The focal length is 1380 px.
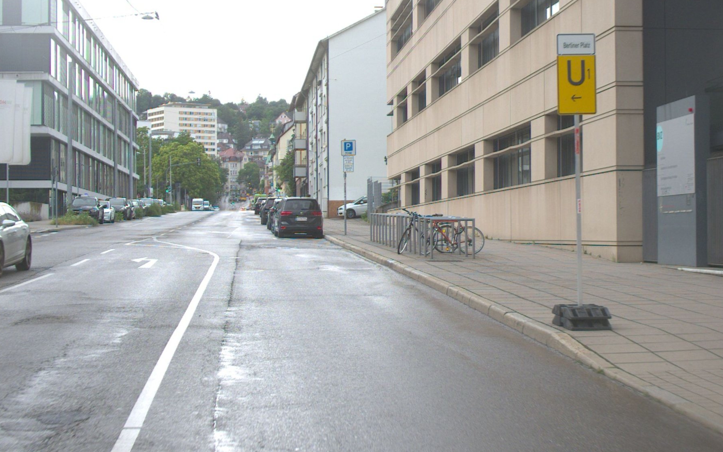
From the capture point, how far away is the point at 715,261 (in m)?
25.4

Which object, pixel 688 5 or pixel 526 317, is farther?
pixel 688 5

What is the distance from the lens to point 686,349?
509 inches

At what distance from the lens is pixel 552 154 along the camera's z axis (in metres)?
37.4

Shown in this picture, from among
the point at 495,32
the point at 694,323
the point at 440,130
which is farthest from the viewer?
the point at 440,130

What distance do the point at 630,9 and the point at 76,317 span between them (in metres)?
16.5

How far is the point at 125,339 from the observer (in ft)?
48.5

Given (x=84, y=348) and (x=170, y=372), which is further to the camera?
(x=84, y=348)

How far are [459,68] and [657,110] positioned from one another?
25953 mm

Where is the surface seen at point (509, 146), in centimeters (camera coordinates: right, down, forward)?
(495, -266, 4640)

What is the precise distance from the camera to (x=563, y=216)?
3642 centimetres

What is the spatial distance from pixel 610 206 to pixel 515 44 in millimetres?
12595

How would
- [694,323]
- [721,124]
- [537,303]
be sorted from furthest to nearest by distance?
[721,124] > [537,303] > [694,323]

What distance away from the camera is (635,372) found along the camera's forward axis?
11824mm

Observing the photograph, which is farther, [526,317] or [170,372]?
[526,317]

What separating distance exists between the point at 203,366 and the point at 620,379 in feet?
11.9

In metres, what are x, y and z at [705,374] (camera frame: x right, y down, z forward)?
(2.87, 1.23, 11.55)

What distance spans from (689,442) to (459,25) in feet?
154

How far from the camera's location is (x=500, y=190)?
149 feet

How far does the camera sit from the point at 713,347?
12900 mm

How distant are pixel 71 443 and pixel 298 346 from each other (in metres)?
5.56

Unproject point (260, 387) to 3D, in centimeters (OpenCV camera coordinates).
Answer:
(-81, 128, 1107)

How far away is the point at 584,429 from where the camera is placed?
30.0 ft
